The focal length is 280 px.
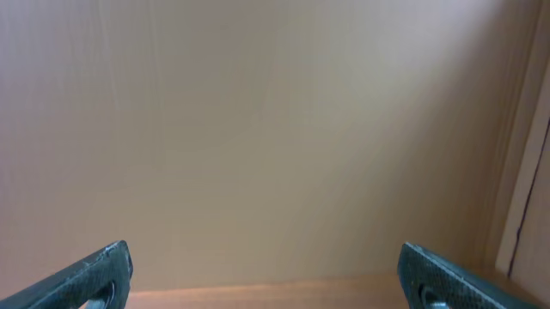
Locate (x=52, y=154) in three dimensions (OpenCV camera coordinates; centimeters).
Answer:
(-43.1, 0.1, 54.2)

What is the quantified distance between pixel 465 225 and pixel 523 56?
370 mm

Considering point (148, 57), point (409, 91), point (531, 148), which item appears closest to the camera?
point (148, 57)

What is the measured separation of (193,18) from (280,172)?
0.329 metres

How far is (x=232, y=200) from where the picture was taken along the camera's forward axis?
587 mm

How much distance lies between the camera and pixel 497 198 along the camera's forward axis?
620 millimetres

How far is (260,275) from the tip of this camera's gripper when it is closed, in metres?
0.599

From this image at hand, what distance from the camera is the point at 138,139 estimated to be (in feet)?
1.779

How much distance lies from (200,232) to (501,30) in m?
0.718

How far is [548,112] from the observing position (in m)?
0.545

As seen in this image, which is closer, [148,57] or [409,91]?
[148,57]

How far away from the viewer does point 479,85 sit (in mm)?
548

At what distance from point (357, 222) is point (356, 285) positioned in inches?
5.88

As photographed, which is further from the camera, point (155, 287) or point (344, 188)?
point (155, 287)

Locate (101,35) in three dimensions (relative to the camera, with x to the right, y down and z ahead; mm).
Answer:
(-301, -208, 487)

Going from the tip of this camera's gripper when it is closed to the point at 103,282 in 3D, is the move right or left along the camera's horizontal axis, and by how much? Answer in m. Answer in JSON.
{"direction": "left", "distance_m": 0.047}

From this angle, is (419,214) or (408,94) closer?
(408,94)

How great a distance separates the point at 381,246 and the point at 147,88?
1.969 feet

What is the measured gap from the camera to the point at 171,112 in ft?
1.742

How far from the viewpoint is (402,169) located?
0.588 meters

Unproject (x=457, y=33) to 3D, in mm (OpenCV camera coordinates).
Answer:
(347, -226, 517)

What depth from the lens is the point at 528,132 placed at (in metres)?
0.579

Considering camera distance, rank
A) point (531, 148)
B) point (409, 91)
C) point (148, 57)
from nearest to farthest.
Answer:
point (148, 57) → point (409, 91) → point (531, 148)

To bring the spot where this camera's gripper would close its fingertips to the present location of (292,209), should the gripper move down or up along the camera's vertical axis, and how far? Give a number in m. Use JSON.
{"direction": "down", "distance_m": 0.085}

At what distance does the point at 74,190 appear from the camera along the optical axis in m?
0.565

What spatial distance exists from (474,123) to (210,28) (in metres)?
0.555

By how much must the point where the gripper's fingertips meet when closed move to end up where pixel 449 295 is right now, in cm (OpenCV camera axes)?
(4.7, 0.3, -2.2)
